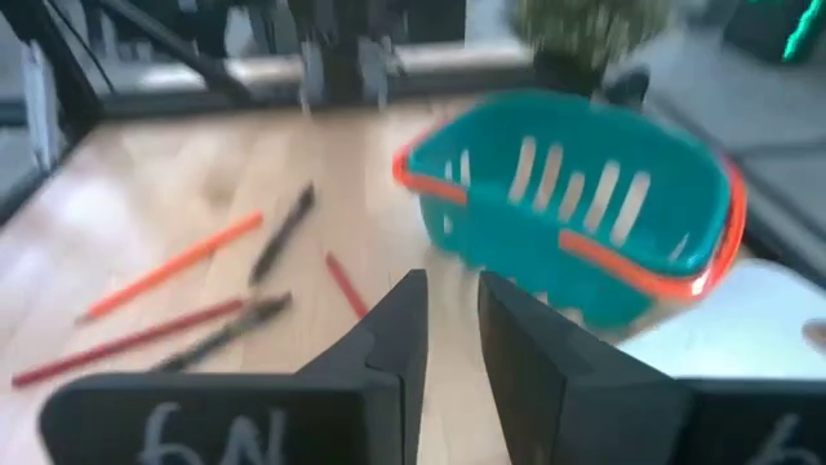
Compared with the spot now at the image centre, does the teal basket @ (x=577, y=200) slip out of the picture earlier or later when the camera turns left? earlier
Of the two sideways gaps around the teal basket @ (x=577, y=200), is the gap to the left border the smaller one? no
